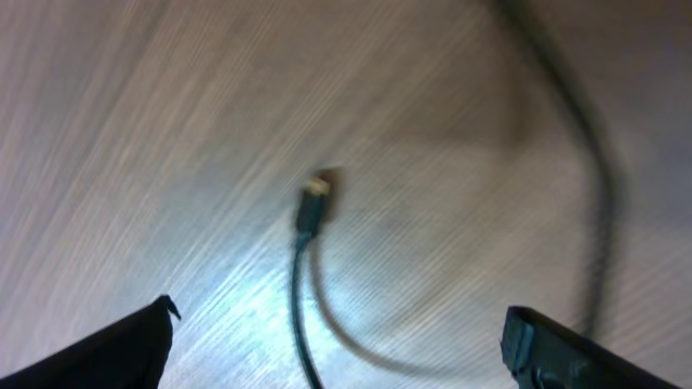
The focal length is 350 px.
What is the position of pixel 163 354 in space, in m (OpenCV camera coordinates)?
(-0.047, 0.042, 0.091)

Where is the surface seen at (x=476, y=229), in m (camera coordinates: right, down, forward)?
(0.054, 0.015, 0.140)

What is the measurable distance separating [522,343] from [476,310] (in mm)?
59

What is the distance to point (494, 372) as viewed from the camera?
0.483ft

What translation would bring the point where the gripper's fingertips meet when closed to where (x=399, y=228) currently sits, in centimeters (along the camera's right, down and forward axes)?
(2.5, -2.0, 5.7)

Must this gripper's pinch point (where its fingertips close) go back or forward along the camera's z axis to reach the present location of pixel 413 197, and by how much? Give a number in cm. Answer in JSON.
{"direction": "forward", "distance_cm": 5.3}

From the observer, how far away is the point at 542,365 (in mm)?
80

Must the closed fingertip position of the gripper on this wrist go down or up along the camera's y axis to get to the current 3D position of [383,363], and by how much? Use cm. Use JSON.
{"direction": "down", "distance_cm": 4.6}

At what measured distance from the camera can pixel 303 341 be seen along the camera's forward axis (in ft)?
0.597

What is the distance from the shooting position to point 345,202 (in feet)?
0.524

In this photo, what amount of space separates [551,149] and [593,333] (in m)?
0.071

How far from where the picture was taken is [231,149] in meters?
0.178

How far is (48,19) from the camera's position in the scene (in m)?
0.213

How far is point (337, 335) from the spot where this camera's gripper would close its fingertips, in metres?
0.086

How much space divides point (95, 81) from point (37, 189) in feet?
0.339

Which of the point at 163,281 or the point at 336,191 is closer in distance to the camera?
the point at 336,191

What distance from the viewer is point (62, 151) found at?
0.753 feet

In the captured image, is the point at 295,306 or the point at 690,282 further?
the point at 295,306

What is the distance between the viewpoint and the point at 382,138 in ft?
0.487

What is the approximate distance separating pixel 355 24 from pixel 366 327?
0.136 meters

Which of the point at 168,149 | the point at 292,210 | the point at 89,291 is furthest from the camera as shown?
the point at 89,291

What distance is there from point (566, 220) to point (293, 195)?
114 mm

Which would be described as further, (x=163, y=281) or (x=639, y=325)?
(x=163, y=281)

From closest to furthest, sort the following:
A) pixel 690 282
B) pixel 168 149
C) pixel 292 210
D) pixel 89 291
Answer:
pixel 690 282 < pixel 292 210 < pixel 168 149 < pixel 89 291

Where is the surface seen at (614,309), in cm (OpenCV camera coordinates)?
(9.9, 4.2, 12.7)

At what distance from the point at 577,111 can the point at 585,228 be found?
42 mm

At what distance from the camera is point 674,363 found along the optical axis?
4.85 inches
